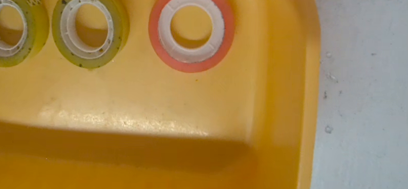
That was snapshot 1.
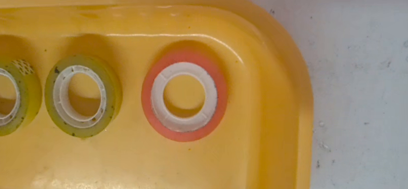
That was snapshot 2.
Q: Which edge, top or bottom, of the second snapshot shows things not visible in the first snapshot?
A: top
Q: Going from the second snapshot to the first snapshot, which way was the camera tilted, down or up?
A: down
